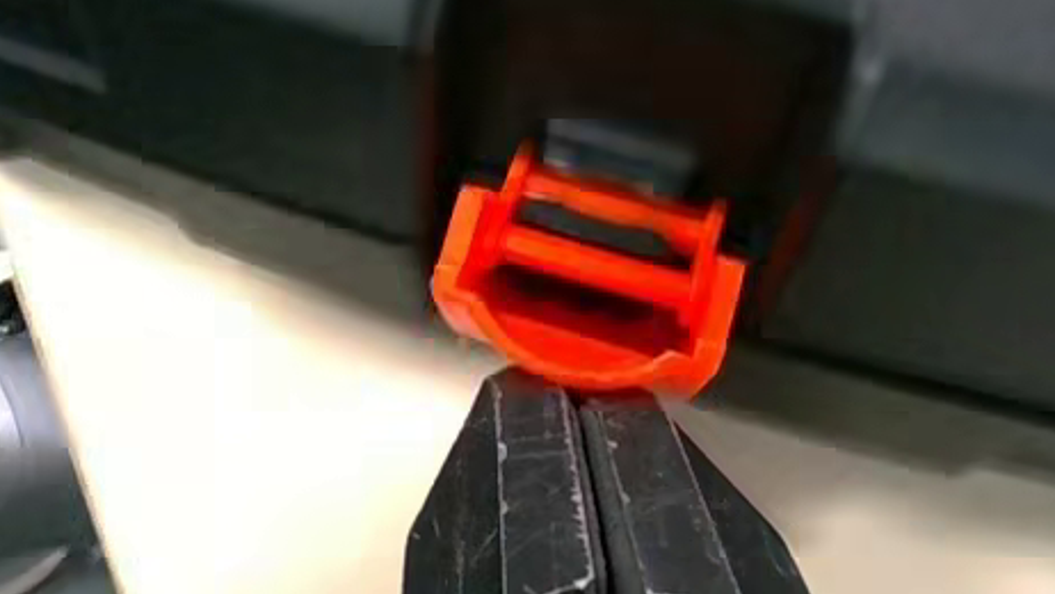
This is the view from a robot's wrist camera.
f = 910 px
Query: The orange latch — how wide is it in reality? Use a full sentence.
Result: Edge to edge, the orange latch spans 30 millimetres.
Query: What is the depth value of the orange latch? Use a full sentence.
Result: Measured from the camera, the orange latch is 92 millimetres away.
